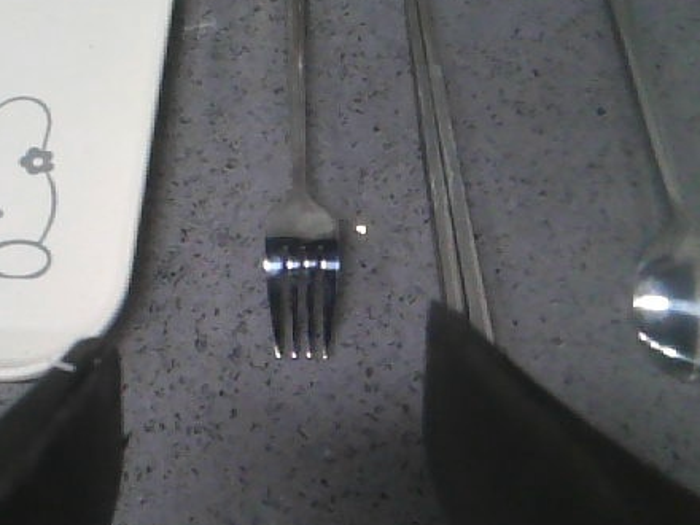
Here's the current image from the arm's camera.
Give the straight-line distance between the fork at pixel 301,244 and the tool tip. Use millimetres.

140 mm

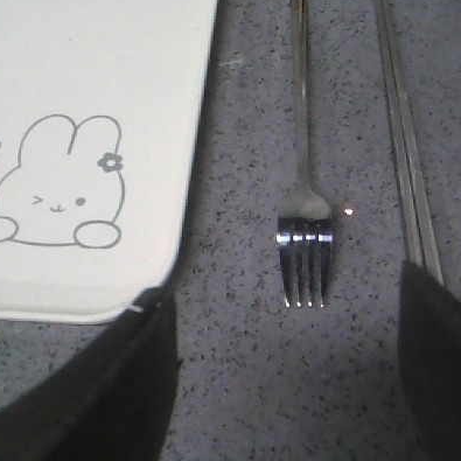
Give the straight-line distance between the fork at pixel 305,215 and the tool tip. Use millimetres.

141 mm

